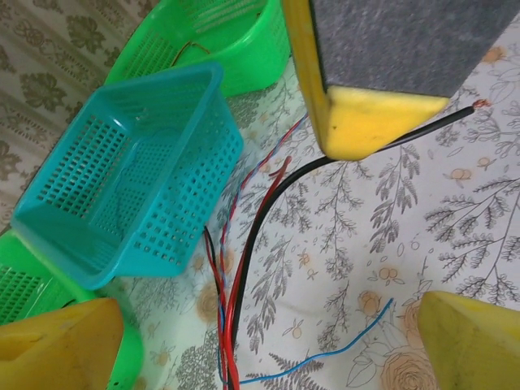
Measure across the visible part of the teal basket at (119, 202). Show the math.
True size ≈ 25.9 cm
Edges: (73, 279), (213, 62)
Size in the image = √((213 - 73)² + (279 - 62)²) = 258 px
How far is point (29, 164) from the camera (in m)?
0.538
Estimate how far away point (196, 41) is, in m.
0.671
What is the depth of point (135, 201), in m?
0.499
